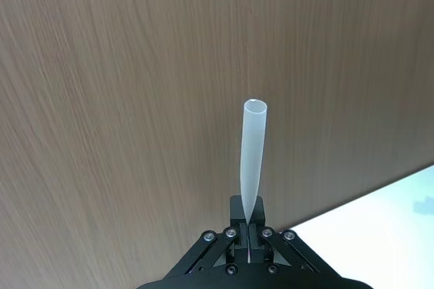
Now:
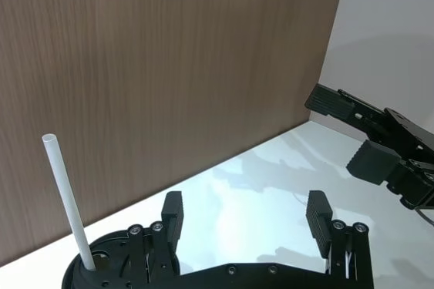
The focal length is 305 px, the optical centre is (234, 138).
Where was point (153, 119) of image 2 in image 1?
[297, 155]
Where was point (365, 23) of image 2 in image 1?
out of view
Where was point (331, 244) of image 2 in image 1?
on the gripper
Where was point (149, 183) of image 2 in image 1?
[291, 214]
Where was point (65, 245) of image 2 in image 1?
hidden
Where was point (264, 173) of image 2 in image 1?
[419, 210]
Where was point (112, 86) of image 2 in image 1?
hidden
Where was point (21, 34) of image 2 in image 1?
[191, 97]
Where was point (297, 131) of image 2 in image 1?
out of view
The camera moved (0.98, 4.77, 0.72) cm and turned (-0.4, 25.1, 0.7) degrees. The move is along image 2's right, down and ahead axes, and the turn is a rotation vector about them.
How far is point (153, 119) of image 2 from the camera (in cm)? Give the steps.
In image 1: (297, 155)
Lens distortion: small
Without the rotation = (297, 155) rotated by (0.4, -25.1, -0.7) degrees = (161, 153)
Disparity in y = 153 - 119 = 34 px
Pixels from centre = 153 - 138 = 15 px
Depth = (focal length × move down - pixels from centre × move ahead) / disparity = (305 × 4.77 - 15 × 0.72) / 34 = (1454.85 - 10.8) / 34 = 1444.05 / 34 = 42.5 cm
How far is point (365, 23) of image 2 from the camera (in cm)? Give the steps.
In image 1: out of view, so can't triangulate
Depth by eye ≈ 66.7 cm
